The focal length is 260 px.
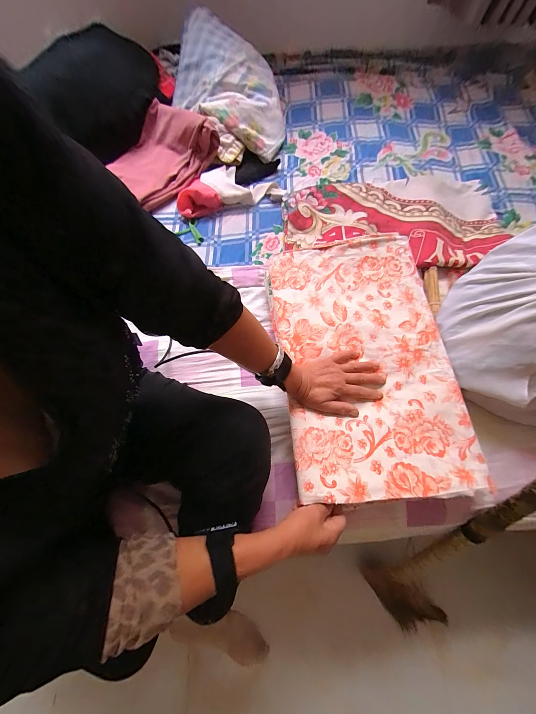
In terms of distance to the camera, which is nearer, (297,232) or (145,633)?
(145,633)

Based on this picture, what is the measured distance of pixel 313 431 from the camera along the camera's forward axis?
43.6 cm

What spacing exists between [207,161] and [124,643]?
0.971m

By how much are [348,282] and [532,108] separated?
122.3cm

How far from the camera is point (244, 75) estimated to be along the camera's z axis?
743mm

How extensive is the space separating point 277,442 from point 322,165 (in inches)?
31.07

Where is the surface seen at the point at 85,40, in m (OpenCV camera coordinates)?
(-0.462, -0.792, 0.681)

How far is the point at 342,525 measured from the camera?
0.368 metres

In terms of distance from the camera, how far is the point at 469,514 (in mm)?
462

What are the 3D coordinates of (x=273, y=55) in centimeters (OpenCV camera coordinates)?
(1.6, -103.0, 93.8)

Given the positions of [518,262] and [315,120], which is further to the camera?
[315,120]

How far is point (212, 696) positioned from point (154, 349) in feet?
4.359

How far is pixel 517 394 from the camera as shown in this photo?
1.388ft

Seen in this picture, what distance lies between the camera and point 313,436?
43.2 centimetres

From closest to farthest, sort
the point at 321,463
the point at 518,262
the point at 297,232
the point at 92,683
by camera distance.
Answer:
the point at 321,463, the point at 518,262, the point at 297,232, the point at 92,683

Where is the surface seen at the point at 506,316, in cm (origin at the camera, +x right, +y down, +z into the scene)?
(39.8, -6.4, 43.8)

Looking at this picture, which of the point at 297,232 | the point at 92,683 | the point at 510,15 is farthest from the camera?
the point at 510,15

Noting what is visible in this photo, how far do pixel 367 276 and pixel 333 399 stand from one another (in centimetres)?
27.1

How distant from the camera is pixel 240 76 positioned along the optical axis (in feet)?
2.431

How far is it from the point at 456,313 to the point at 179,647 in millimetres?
1627

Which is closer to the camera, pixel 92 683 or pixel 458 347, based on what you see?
pixel 458 347

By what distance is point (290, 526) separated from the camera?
1.105 feet

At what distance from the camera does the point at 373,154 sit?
2.638 feet
